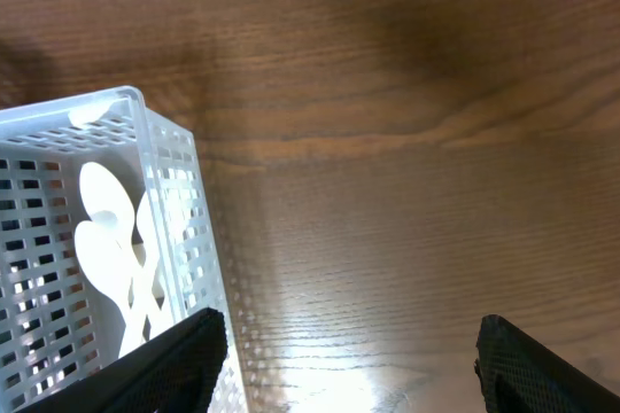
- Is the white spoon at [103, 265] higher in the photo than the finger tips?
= yes
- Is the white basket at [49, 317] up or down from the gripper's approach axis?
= down
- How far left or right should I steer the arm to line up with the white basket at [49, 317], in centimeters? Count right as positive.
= -21.0
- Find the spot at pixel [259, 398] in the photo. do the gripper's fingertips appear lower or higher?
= higher
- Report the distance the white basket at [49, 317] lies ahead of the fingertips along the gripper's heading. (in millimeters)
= 129
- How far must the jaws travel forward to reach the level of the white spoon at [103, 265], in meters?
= 0.167
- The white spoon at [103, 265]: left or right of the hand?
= left
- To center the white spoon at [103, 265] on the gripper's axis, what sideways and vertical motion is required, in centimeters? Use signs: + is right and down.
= (-19.0, 9.0)
